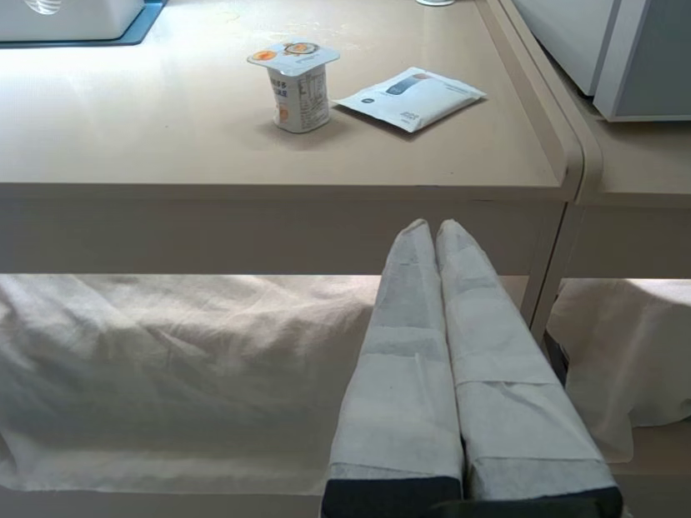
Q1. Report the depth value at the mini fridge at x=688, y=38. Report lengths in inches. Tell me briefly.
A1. From where the picture was taken, the mini fridge at x=688, y=38 is about 17.0 in away.

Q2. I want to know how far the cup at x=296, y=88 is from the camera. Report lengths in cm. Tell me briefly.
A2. The cup at x=296, y=88 appears at a camera distance of 46.3 cm.

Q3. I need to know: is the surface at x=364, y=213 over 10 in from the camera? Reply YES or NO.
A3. YES

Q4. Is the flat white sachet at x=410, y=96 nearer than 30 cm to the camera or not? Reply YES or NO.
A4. NO

